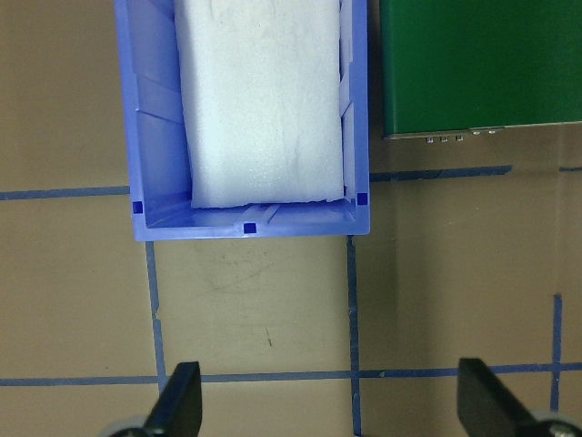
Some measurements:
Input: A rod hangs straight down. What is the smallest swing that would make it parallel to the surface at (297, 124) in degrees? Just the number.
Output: 90
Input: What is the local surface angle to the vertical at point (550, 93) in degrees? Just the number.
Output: 88
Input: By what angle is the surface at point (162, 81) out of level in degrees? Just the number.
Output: 86
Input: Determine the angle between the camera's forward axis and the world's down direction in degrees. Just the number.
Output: 8
